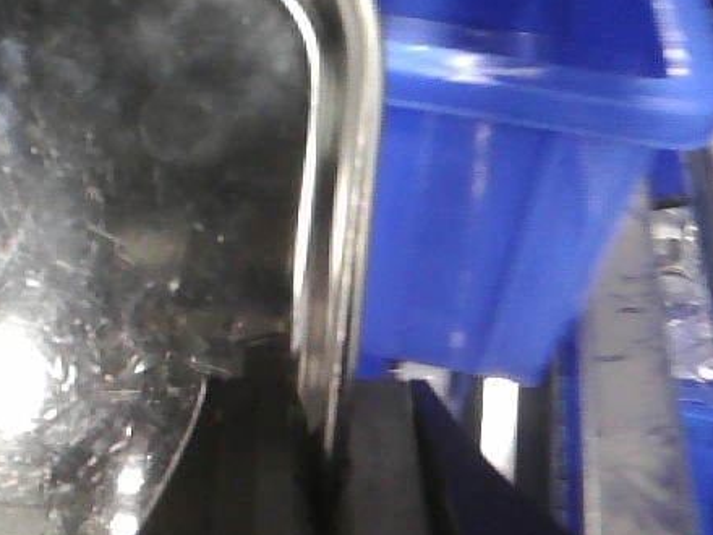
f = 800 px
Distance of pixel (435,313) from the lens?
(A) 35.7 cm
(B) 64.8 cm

A

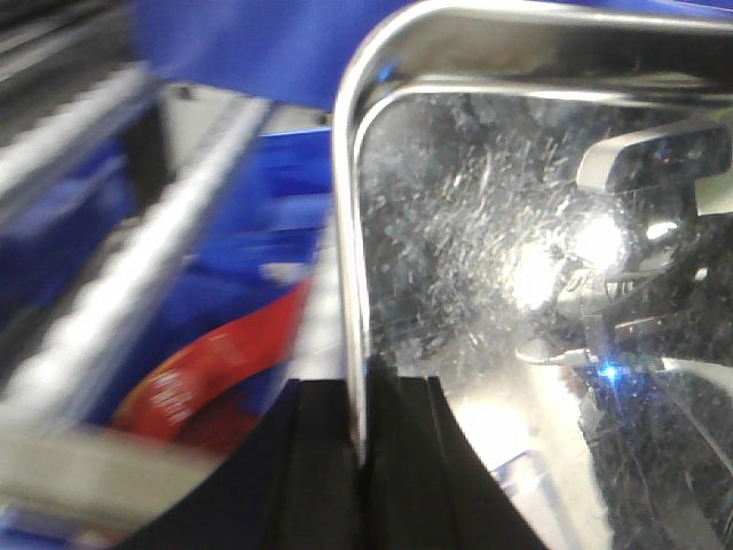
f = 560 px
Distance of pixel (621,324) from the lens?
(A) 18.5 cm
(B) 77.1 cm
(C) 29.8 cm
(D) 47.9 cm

A

